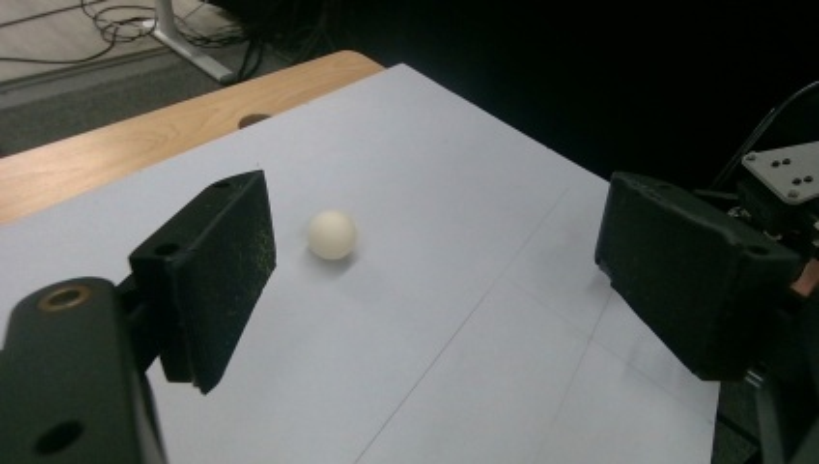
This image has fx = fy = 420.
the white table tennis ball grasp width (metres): 0.04
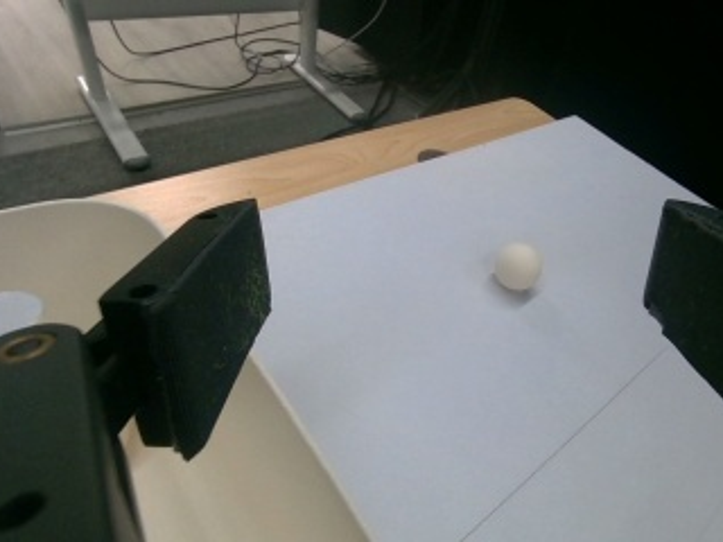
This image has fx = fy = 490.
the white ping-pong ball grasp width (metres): 0.04
